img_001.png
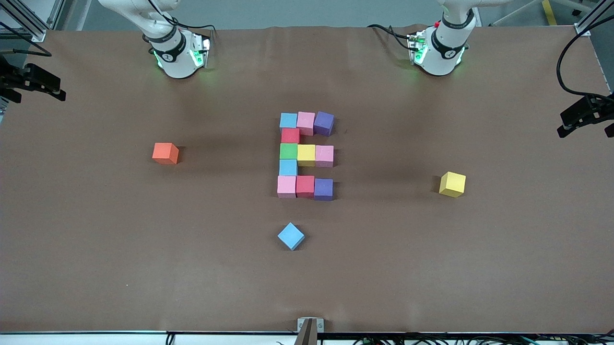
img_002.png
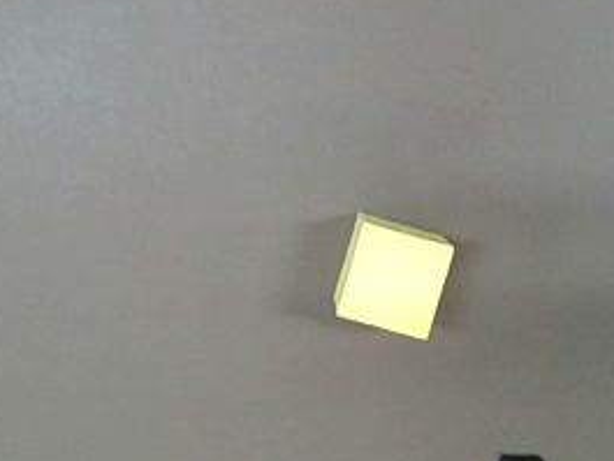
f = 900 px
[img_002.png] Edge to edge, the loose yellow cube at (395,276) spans 0.066 metres.
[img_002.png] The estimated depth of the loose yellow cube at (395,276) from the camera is 0.569 metres.
